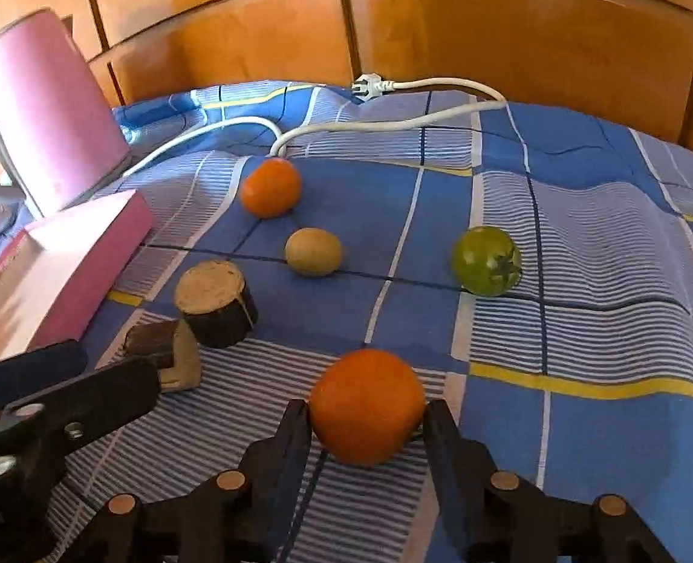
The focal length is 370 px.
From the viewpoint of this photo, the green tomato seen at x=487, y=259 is 15 cm away.
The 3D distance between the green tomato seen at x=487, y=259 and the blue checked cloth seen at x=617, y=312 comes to 7 cm.
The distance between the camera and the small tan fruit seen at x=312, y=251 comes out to 18 cm.
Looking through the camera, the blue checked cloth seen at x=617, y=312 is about 14 cm away.
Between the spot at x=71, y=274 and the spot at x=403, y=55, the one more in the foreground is the spot at x=71, y=274.
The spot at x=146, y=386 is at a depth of 10 cm.
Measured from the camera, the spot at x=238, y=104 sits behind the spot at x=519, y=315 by 25 cm.
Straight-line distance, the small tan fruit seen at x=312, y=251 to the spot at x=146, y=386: 11 cm.
